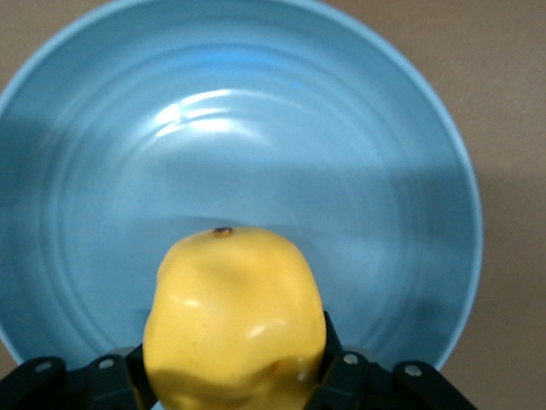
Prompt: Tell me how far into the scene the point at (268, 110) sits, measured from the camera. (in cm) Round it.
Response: ~14 cm

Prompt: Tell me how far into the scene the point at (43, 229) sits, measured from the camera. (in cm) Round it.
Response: ~14 cm

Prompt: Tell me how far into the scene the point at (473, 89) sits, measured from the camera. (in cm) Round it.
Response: ~14 cm

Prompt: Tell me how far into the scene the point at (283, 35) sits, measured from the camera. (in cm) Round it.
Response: ~12 cm

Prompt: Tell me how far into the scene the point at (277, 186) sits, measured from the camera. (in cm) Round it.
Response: ~14 cm

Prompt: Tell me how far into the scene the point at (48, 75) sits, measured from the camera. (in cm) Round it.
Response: ~12 cm

